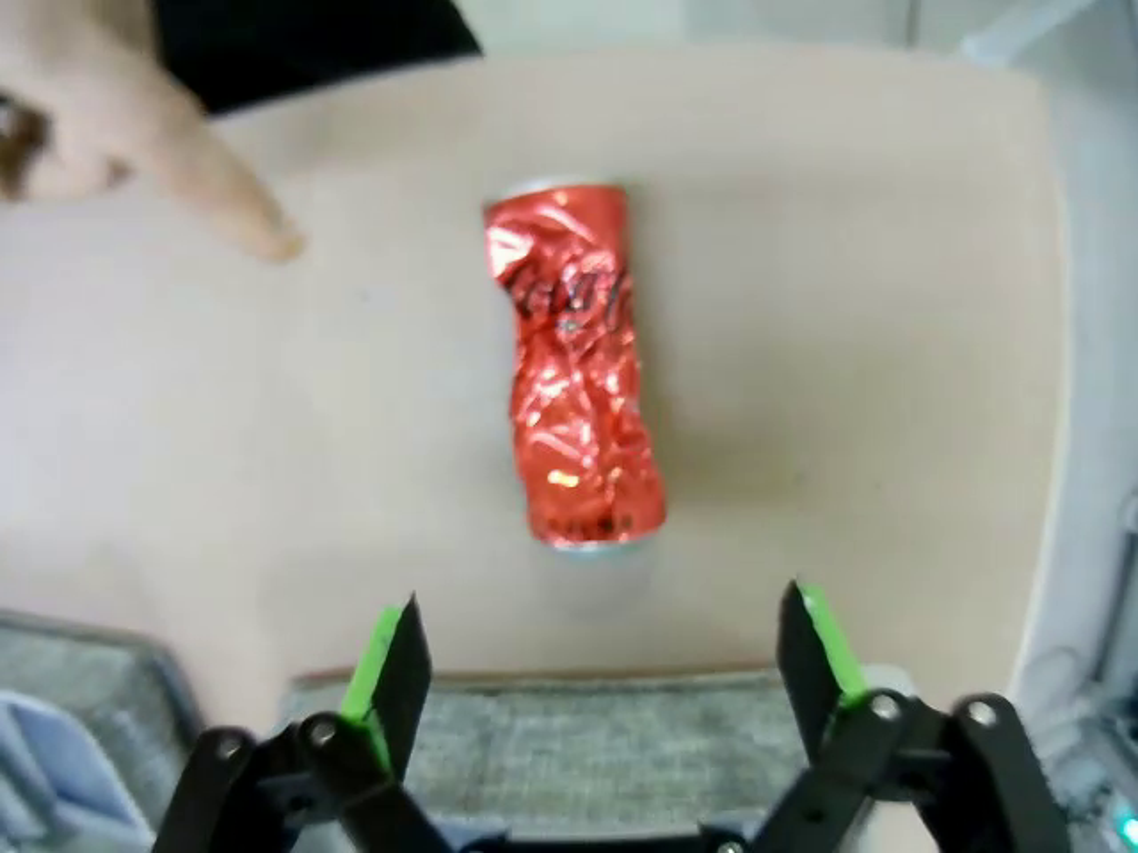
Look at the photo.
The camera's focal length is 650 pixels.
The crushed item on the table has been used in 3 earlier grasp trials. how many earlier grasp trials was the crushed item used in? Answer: 3 trials
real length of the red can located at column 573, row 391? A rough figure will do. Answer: 12 cm
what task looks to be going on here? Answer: The gripper seems to be lining up to pick up the crushed can from the table.
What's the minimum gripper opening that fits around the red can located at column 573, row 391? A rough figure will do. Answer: 4 cm
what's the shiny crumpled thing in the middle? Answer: a crushed soda can
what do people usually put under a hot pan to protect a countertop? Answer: a trivet
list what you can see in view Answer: A crushed red can, a round-edged table, a person's hand, grey fabric and a black gripper with green inserts.
